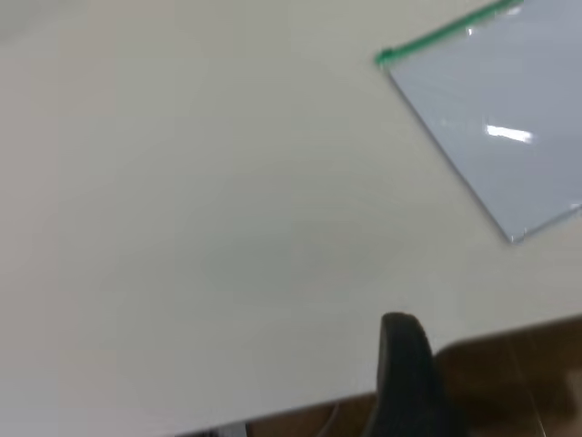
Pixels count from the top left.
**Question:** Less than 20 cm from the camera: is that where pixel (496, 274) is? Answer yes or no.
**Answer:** No

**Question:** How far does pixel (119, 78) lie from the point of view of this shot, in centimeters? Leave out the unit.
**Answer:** 60.3

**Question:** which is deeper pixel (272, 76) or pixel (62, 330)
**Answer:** pixel (272, 76)

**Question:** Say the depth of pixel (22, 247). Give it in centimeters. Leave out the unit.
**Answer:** 52.9

